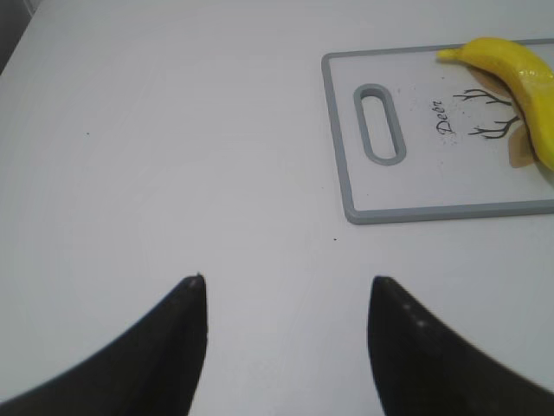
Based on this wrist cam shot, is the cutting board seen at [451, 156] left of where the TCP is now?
Nope.

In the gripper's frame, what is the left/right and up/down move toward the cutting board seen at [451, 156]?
6.3 in right, 1.4 in down.

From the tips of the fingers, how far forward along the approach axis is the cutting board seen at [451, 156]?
11.6 in.

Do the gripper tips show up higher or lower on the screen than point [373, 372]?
Higher.

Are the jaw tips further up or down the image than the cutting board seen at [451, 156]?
Down.

